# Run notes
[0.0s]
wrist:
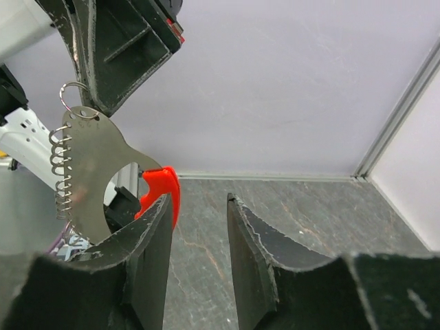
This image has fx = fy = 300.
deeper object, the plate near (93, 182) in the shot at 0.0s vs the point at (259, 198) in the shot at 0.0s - the point at (259, 198) in the shot at 0.0s
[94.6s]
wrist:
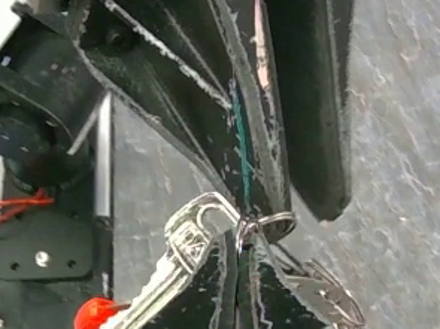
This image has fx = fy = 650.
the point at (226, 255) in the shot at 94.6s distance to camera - 126 mm
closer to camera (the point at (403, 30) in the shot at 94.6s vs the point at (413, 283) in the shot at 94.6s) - the point at (413, 283) in the shot at 94.6s
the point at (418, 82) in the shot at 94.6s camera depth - 586 mm
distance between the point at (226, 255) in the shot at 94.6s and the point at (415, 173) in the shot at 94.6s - 442 mm
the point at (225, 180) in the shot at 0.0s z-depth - 807 mm
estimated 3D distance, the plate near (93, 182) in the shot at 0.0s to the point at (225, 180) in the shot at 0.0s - 644 mm
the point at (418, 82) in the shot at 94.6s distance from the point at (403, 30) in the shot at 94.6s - 63 mm
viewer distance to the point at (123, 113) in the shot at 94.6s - 547 mm
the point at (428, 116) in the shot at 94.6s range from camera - 567 mm
